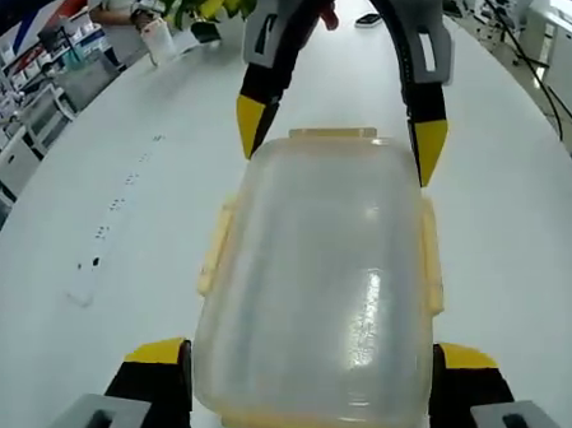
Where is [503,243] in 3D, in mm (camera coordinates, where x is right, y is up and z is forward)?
(182, -24, 171)

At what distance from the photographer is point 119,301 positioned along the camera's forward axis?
0.725 feet

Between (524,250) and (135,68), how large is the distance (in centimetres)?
116.3

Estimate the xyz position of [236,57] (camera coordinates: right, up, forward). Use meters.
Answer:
(-0.117, 0.345, 0.521)

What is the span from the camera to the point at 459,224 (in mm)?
193

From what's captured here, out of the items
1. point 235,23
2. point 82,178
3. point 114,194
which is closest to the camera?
point 114,194

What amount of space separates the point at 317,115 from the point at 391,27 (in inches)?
8.20

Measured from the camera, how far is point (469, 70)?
1.131 feet

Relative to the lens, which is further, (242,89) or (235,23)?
(235,23)

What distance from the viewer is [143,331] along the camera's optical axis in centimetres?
19.7

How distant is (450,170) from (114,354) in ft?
1.213

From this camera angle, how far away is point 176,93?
0.473 metres

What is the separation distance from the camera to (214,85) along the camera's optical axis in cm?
44.4

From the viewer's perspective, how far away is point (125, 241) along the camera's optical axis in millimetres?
265

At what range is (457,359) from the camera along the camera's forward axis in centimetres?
7.9

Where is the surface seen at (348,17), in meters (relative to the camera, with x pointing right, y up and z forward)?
(0.165, 0.577, 0.618)

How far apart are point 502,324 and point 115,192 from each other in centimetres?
45.4

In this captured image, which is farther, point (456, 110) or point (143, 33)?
point (143, 33)

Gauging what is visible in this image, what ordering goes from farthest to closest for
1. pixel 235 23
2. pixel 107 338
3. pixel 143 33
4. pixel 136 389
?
1. pixel 143 33
2. pixel 235 23
3. pixel 107 338
4. pixel 136 389

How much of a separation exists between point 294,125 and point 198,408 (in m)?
0.305

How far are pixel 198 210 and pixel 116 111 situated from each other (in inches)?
19.58

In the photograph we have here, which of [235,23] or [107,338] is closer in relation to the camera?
[107,338]

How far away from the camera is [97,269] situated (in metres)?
0.251
